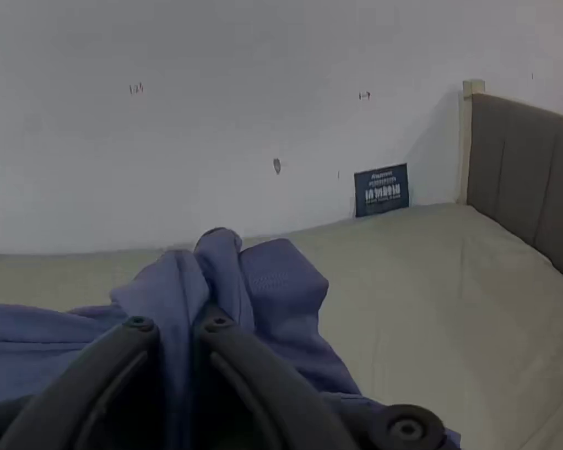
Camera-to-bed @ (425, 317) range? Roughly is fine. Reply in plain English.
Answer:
The depth is 22 in.
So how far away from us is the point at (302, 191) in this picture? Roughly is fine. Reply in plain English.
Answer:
Around 35 in.
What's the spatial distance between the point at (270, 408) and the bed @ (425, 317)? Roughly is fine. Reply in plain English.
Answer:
approx 23 in
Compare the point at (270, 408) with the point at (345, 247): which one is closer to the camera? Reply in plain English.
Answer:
That's the point at (270, 408).
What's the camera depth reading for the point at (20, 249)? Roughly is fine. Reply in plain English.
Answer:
Close to 34 in.
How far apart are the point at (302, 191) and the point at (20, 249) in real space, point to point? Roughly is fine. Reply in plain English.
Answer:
Roughly 40 in.
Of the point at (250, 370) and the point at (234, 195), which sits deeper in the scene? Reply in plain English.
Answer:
The point at (234, 195) is deeper.
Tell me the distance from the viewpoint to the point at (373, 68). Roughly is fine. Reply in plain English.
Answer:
30 in or so.
